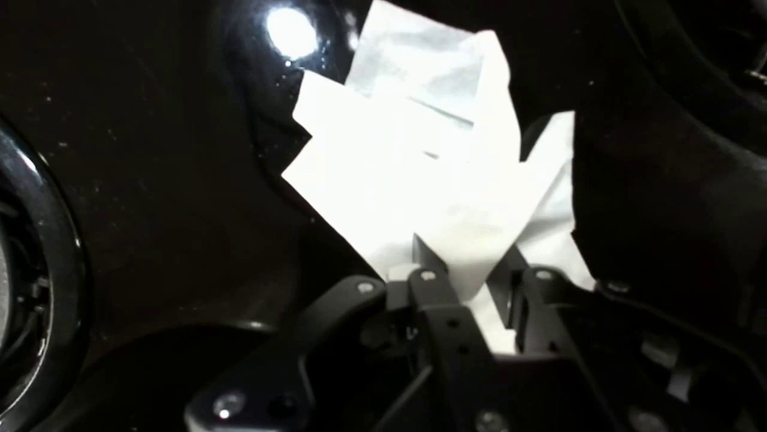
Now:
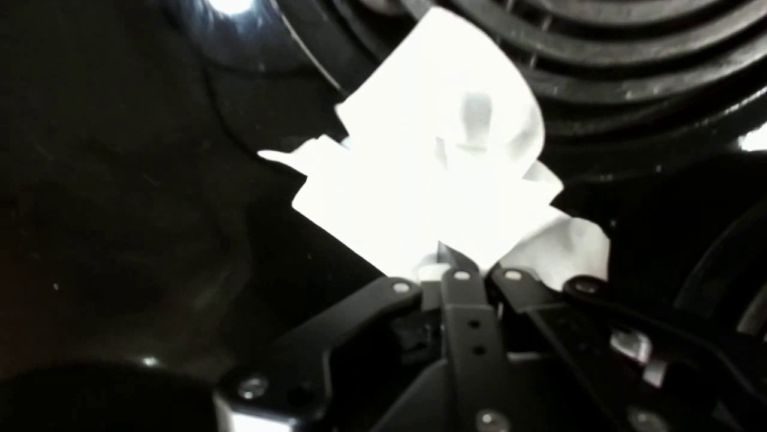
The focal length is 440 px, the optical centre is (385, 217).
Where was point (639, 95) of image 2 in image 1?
out of view
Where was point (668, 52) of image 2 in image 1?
out of view
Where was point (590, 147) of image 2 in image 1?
out of view
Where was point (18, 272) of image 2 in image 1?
[277, 206]
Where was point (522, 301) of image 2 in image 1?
on the gripper
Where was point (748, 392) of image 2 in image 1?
on the gripper
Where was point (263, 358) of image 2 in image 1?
on the gripper
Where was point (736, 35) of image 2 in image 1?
out of view
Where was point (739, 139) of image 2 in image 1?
out of view
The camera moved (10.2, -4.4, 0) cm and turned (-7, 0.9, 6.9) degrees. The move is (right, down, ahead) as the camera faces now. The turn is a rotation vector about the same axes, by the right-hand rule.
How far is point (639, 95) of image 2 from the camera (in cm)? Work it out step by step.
Match in image 1: out of view, so can't triangulate
Depth by eye ≈ 14.4 cm
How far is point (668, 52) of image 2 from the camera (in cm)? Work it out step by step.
Match in image 1: out of view, so can't triangulate
Depth by eye ≈ 14.1 cm
